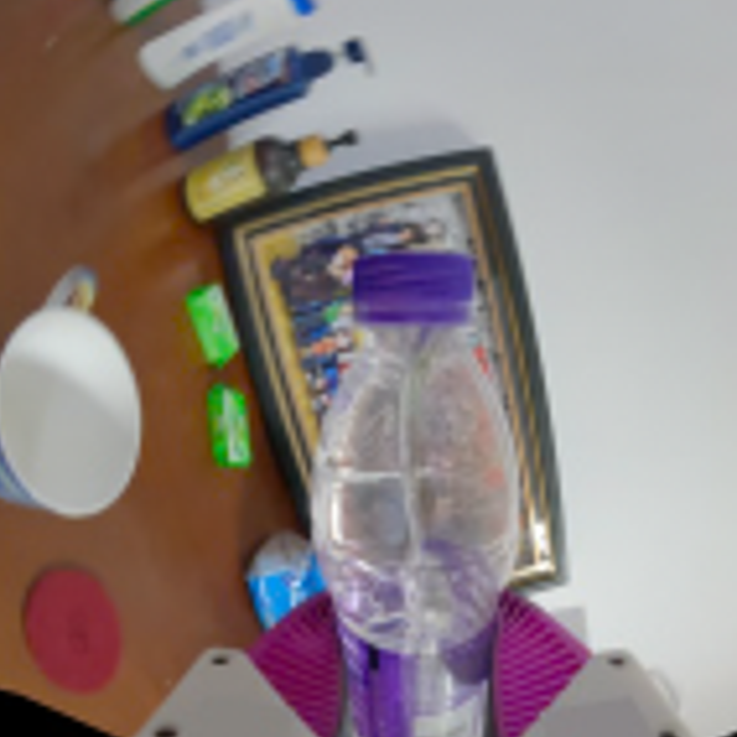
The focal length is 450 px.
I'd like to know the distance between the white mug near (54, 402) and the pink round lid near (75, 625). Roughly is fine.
151 mm.
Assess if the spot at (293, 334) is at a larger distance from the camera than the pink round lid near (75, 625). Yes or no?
Yes.
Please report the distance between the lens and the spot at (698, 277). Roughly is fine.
510 mm.
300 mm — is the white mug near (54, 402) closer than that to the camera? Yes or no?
Yes.
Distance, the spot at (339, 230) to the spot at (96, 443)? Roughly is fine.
389 mm.
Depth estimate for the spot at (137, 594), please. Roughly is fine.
287 mm.
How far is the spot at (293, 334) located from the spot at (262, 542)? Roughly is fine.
247 mm.
